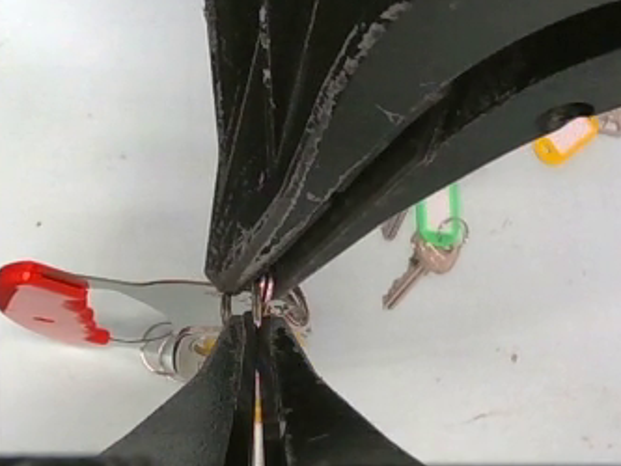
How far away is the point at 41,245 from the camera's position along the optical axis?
11.74 inches

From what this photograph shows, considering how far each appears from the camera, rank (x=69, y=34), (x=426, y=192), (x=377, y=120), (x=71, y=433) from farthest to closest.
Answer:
1. (x=69, y=34)
2. (x=71, y=433)
3. (x=426, y=192)
4. (x=377, y=120)

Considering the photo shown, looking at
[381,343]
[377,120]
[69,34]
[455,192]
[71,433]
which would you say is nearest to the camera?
[377,120]

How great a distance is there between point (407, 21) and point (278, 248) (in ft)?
0.205

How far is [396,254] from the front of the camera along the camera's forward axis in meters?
0.362

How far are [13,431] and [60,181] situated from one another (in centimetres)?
10.5

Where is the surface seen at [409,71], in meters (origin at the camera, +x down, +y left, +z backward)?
(-0.022, -0.013, -0.102)

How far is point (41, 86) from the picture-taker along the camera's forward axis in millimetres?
313

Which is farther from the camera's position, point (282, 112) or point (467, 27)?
point (282, 112)

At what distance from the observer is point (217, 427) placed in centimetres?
8.7

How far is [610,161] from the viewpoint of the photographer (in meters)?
0.430

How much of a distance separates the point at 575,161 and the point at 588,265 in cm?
6.0

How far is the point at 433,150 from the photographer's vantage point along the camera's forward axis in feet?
0.403

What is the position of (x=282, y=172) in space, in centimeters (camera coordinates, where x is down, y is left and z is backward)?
(-1.1, 0.5, -13.2)

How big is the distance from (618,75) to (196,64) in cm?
26.4

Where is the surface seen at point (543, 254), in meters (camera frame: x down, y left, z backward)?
(0.012, -0.124, -0.397)

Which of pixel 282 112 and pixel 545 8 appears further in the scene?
pixel 282 112

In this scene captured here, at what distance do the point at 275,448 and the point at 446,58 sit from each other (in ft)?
0.180

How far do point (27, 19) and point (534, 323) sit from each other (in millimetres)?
288

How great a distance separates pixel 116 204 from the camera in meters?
0.314

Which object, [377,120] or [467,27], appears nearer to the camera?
[467,27]

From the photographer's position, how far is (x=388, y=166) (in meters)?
0.129

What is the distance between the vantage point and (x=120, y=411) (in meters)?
0.296
